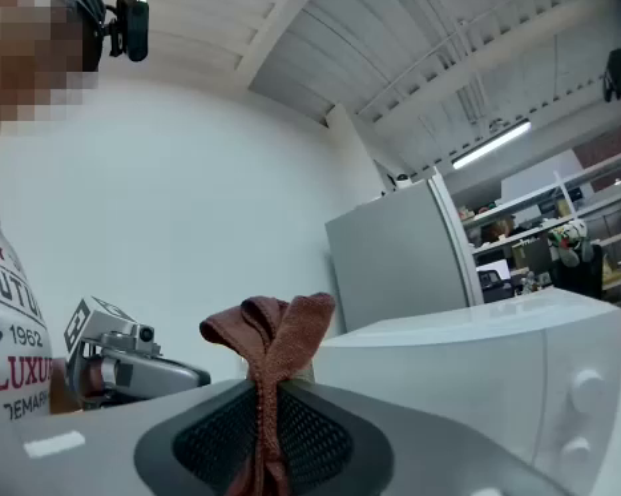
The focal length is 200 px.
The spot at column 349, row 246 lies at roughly 0.947 m from the camera.
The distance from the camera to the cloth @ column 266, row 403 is 0.082 m.
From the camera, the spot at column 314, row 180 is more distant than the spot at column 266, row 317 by 1.274 m.
